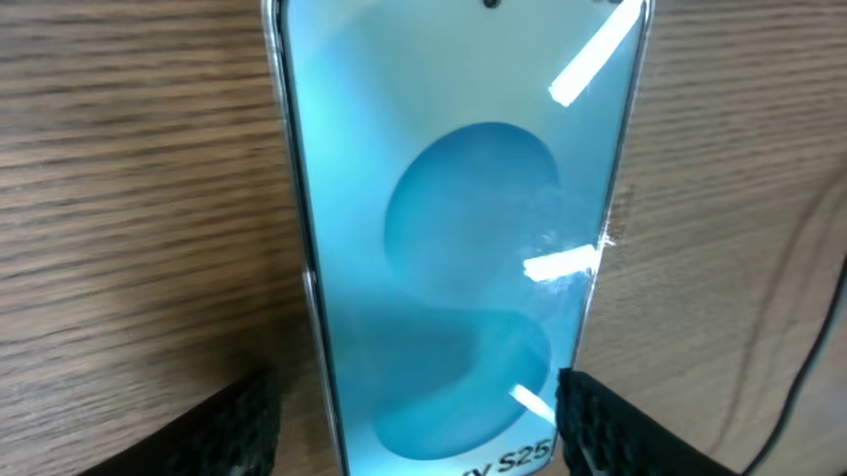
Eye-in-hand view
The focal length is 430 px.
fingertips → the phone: 0.06 m
